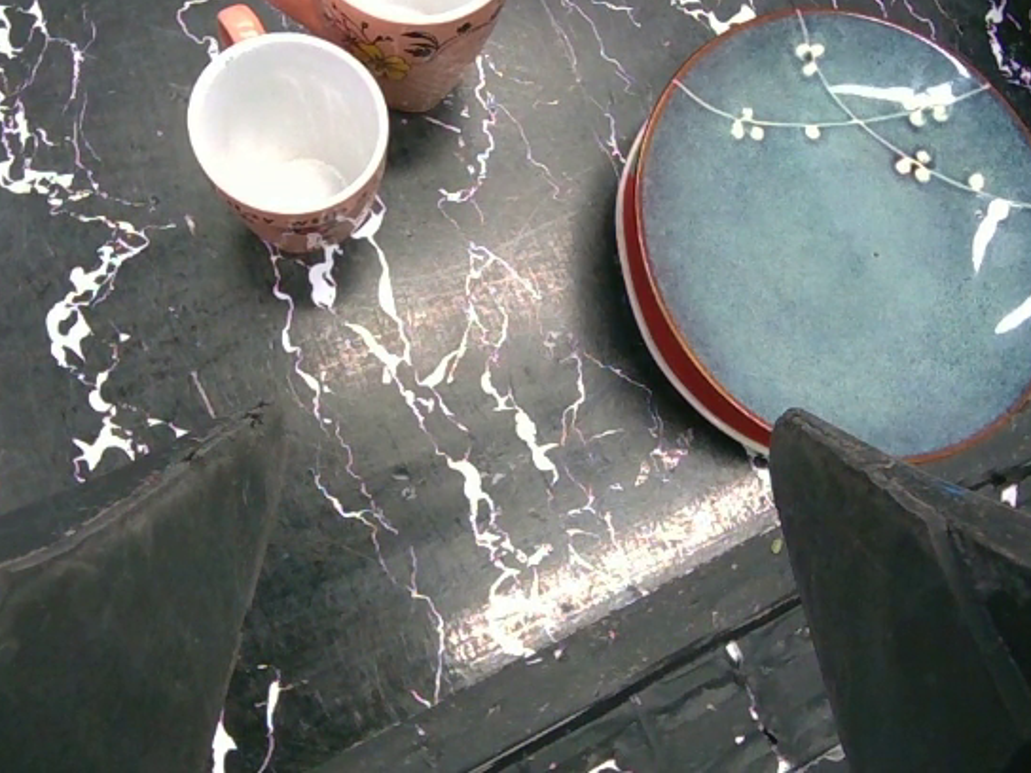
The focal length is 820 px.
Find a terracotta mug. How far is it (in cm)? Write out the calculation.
Position in the image: (287, 101)
Edge pixels: (247, 224), (325, 41)
Span in the image = √((325 − 247)² + (224 − 41)²) = 199 px
Physical span ≈ 7.3 cm
Depth = focal length × physical span ÷ span in the image = 820 × 7.3 ÷ 199 = 30.1 cm
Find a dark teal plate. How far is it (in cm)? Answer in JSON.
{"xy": [855, 237], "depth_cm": 38.1}
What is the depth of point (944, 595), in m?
0.086
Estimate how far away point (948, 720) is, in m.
0.086
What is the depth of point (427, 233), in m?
0.382
